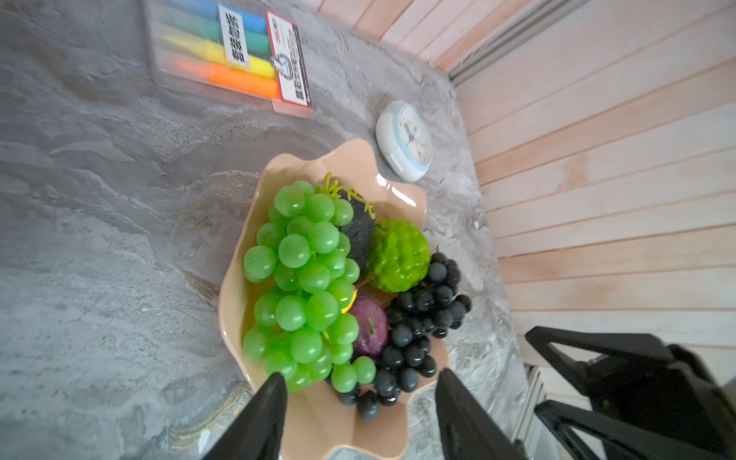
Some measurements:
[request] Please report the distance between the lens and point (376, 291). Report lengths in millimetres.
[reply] 257mm
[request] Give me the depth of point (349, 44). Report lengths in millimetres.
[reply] 365mm
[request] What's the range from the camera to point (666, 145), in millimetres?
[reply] 463mm
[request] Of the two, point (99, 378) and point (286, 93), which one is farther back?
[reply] point (286, 93)
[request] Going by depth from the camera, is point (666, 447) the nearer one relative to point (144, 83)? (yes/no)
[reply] yes
